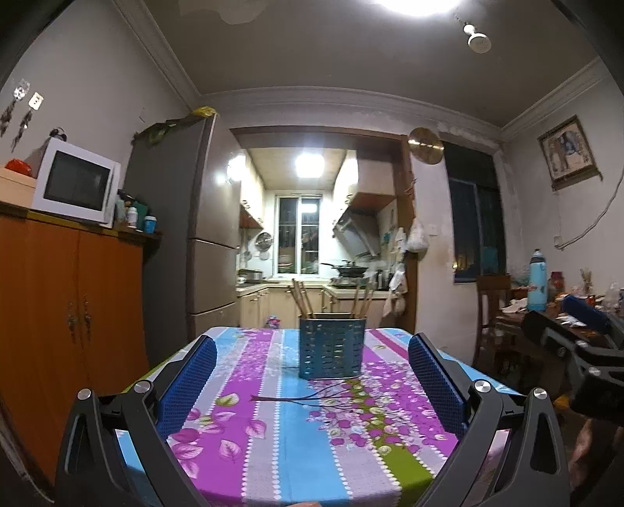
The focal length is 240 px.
**Question:** What distance separates point (431, 309) from point (325, 206)?
[A] 2.77 m
[B] 1.78 m
**Answer:** A

**Question:** How far from point (428, 329) is point (394, 133)?
[A] 13.93 m
[B] 6.84 m
[C] 3.35 m
[D] 1.65 m
**Answer:** D

**Question:** Compute the norm of the vector from point (273, 80) to point (348, 162).
[A] 0.73 m
[B] 1.18 m
**Answer:** B

**Question:** farther from camera: point (249, 467) or point (394, 133)?
[A] point (249, 467)
[B] point (394, 133)
**Answer:** B

